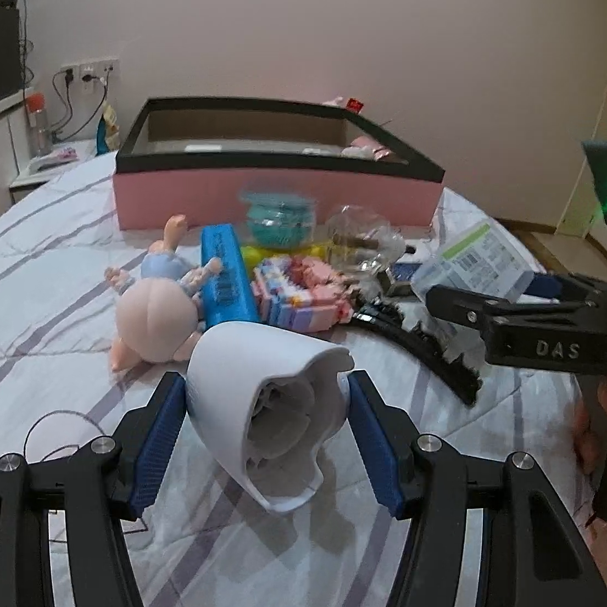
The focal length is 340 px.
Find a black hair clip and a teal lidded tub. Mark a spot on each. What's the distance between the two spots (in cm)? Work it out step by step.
Black hair clip: pixel (424, 346), depth ≈ 17.1 cm
Teal lidded tub: pixel (279, 215), depth ≈ 19.4 cm
Offset in the image plane ≈ 10.9 cm
Depth offset = 19.4 - 17.1 = 2.3 cm
Total distance = sqrt(offset in the image plane^2 + depth offset^2) = sqrt(10.9^2 + 2.3^2) = 11.1 cm
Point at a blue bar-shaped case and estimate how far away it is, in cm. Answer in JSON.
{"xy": [228, 280], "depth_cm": 17.2}
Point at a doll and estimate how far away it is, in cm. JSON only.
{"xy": [155, 319], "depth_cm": 14.0}
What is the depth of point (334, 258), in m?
0.21
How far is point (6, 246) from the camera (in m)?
0.21
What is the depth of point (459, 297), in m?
0.15
